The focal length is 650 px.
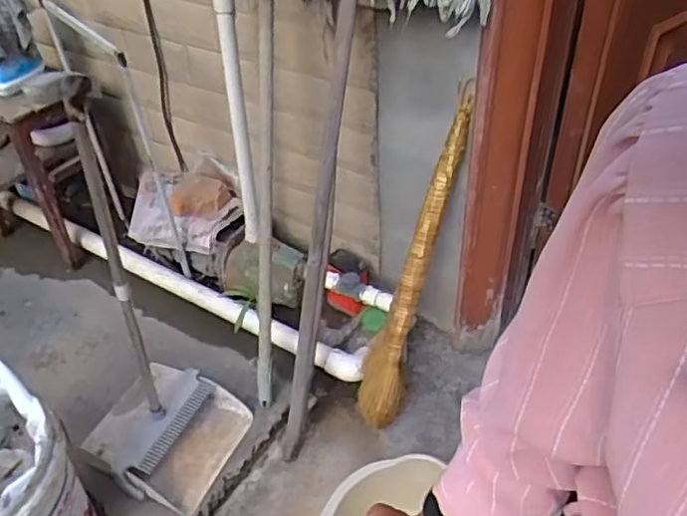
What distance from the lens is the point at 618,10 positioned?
1.12 metres

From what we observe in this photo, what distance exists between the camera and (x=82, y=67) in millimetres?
1632

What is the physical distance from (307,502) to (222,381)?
306mm

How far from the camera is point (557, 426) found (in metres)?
0.36

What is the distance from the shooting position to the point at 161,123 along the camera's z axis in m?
1.61

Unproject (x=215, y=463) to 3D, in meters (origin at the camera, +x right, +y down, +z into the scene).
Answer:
(-0.240, 0.385, 1.217)

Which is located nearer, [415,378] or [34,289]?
[415,378]

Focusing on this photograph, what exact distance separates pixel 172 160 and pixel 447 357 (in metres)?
0.84

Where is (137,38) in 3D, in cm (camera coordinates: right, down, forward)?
(-47.3, -50.5, 149.4)

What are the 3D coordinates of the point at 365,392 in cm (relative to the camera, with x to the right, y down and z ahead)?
(4.3, 26.0, 125.3)

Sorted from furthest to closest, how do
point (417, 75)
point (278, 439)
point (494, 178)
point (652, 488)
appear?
point (278, 439), point (494, 178), point (417, 75), point (652, 488)

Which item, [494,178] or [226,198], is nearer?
[494,178]

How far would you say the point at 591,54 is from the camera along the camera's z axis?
3.904 ft

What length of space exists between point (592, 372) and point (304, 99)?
1.10 metres

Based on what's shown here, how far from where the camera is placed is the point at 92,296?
1.62m

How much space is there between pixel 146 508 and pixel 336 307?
588 millimetres

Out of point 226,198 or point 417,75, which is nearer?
point 417,75

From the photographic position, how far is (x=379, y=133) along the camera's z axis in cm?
123.5

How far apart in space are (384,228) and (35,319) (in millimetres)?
867

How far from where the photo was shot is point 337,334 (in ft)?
4.95

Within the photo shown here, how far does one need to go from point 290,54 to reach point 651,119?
1.15 meters

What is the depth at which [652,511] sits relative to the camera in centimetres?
26.1

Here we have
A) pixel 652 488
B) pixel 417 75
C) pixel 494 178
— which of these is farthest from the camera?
pixel 494 178
